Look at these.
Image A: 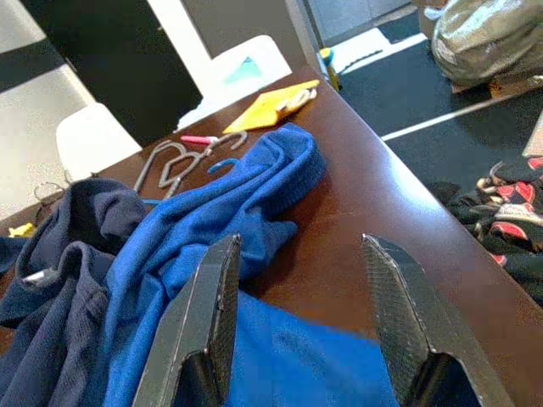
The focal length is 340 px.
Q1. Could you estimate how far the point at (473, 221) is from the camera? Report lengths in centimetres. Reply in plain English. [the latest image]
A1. I'd say 44.8 cm.

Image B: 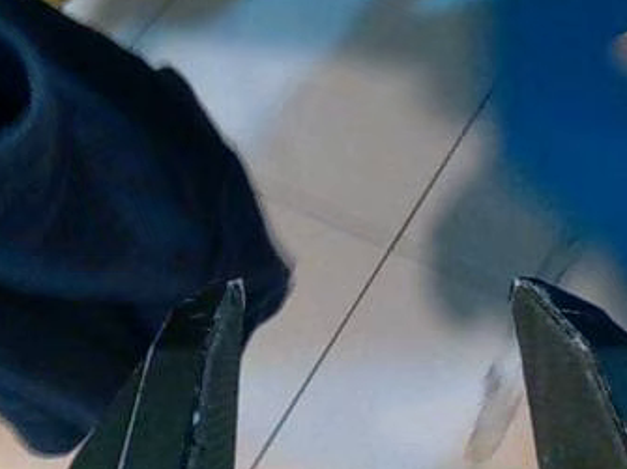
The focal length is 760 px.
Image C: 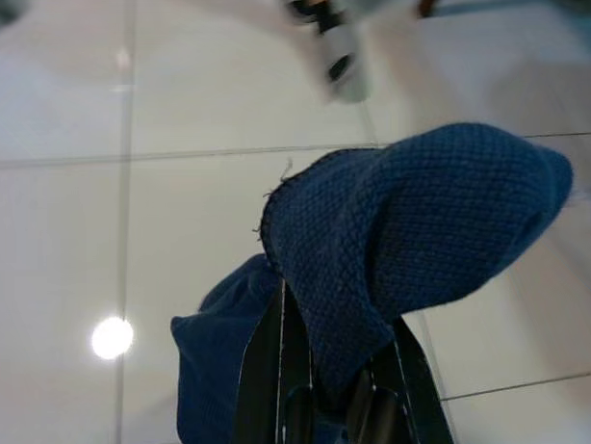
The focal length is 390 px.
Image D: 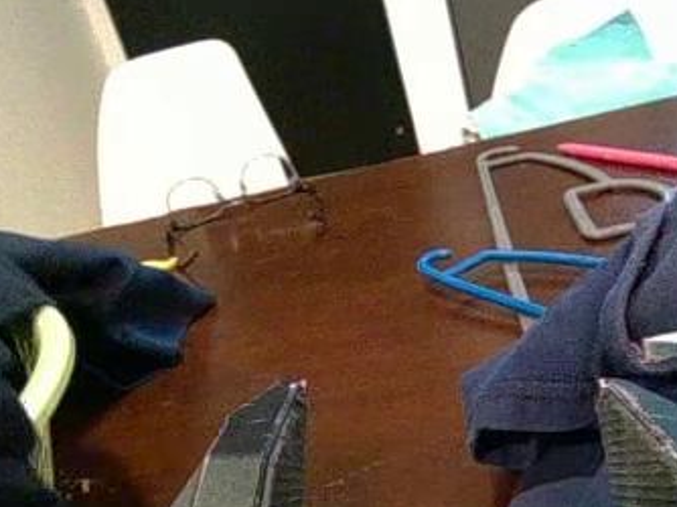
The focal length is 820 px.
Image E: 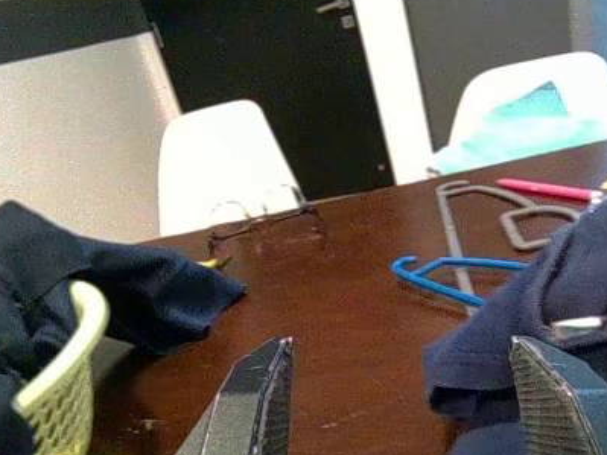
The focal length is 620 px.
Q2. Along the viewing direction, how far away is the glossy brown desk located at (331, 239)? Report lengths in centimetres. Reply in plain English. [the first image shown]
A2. I'd estimate 25.3 cm.

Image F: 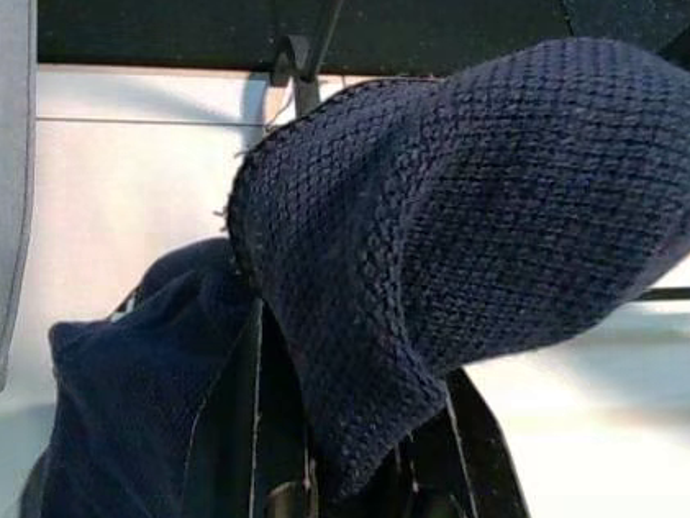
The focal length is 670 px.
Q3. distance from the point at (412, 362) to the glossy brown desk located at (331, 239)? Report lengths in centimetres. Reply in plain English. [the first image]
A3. Somewhere around 18.1 cm.

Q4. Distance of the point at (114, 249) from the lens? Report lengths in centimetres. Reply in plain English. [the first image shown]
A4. Estimated at 29.7 cm.

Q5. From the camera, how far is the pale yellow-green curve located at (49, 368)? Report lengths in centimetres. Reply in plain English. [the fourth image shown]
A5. Maybe 38.2 cm.

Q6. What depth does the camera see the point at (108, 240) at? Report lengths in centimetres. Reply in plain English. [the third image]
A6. It's about 81.1 cm away.

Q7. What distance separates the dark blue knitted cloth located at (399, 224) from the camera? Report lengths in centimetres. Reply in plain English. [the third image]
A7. The camera is 6.3 cm from the dark blue knitted cloth located at (399, 224).

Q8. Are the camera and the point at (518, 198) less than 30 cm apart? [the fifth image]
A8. no

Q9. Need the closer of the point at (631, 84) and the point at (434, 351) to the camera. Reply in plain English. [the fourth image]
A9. The point at (434, 351), I think.

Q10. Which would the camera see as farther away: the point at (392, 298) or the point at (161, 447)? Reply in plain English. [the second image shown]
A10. The point at (392, 298), it's more distant.

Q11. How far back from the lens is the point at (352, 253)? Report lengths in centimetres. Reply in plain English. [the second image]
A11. Estimated at 90.8 cm.

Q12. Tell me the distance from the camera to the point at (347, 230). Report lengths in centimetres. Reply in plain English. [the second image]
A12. 92.9 cm.

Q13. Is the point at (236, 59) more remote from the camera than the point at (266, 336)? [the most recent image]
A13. yes

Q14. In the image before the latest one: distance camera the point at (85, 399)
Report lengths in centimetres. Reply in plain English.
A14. 38.7 cm, roughly.

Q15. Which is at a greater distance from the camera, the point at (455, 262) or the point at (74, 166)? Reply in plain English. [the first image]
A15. Farther: the point at (74, 166)

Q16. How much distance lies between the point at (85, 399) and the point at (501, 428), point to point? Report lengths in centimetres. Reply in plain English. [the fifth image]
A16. I get 25.0 cm.

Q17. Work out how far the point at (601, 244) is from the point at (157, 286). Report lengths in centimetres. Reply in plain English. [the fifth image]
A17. Roughly 36.5 cm in a straight line.

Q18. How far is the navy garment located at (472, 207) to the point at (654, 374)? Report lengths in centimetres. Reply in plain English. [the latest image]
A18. I'd say 91.5 cm.

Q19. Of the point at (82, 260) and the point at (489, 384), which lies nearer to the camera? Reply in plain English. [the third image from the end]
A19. The closer one is the point at (489, 384).

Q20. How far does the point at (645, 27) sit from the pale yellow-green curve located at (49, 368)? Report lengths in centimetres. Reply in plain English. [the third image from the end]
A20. Just about 90.8 cm.

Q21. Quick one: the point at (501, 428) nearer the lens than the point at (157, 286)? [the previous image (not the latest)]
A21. yes

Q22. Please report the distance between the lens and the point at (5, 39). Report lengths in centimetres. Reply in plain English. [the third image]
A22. About 97.3 cm from the camera.

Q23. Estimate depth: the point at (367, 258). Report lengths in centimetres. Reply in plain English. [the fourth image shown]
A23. About 59.3 cm.

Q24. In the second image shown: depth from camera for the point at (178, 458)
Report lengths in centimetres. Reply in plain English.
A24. The depth is 7.6 cm.

